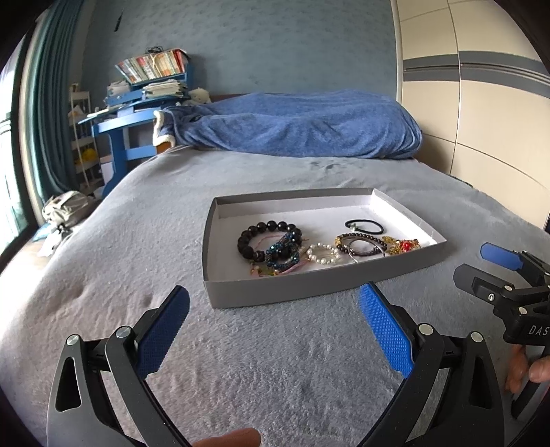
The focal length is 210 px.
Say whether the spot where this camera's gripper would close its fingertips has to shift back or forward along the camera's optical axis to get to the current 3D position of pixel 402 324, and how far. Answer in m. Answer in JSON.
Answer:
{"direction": "back", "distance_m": 0.062}

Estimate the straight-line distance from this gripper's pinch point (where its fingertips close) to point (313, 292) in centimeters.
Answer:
7.3

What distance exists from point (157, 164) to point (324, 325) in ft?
2.132

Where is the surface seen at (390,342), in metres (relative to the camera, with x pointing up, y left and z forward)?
(-0.048, -0.048, 0.070)

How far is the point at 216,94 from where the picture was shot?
144.2 cm

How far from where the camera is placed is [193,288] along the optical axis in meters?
0.201

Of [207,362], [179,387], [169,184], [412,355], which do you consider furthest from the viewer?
[169,184]

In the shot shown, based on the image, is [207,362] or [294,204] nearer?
[207,362]

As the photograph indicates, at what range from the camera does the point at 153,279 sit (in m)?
0.206

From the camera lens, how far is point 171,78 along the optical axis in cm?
117.5

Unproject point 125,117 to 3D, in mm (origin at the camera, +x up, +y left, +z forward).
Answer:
(758, 1031, 1035)

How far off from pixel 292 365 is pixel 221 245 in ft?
0.575

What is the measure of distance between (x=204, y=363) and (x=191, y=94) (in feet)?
5.683

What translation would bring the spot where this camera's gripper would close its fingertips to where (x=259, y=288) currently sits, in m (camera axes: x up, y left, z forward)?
(-0.016, 0.013, 0.040)

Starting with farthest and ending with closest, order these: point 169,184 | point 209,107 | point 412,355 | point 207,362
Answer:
1. point 209,107
2. point 169,184
3. point 207,362
4. point 412,355

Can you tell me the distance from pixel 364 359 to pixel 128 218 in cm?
39.8

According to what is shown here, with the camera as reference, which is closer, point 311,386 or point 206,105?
point 311,386

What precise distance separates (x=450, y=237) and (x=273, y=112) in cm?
104.4

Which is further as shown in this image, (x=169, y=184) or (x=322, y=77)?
(x=322, y=77)

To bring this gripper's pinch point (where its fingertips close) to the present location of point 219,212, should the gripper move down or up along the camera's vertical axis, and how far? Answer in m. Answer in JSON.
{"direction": "up", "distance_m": 0.059}

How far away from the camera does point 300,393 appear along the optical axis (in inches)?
4.37

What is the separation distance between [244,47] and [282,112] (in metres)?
0.931

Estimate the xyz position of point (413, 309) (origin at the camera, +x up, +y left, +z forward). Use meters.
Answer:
(-0.083, -0.138, 0.167)

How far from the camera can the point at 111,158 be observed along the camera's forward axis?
1.319 m

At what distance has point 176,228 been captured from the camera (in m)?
0.303

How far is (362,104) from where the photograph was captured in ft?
3.122

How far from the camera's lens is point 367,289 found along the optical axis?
0.102 metres
